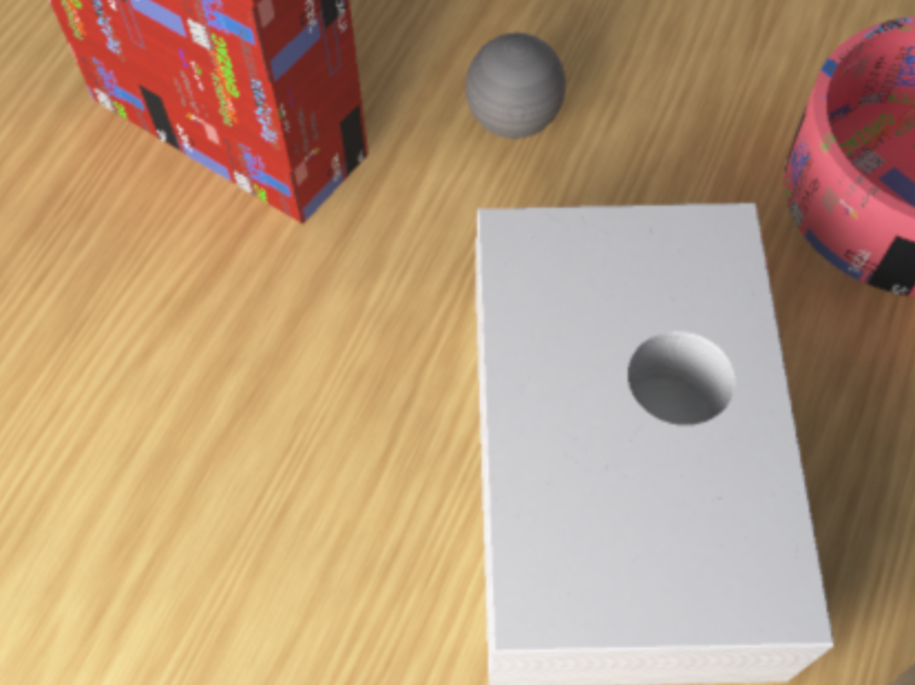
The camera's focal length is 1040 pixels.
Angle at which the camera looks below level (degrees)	59
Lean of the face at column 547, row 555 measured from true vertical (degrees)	90
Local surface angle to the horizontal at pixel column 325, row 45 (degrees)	90
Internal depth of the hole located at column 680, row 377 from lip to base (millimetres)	31
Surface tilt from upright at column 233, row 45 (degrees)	0
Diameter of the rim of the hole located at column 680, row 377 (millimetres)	33
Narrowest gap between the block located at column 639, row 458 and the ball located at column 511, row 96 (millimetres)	60
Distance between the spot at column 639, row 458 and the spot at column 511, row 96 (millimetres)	163
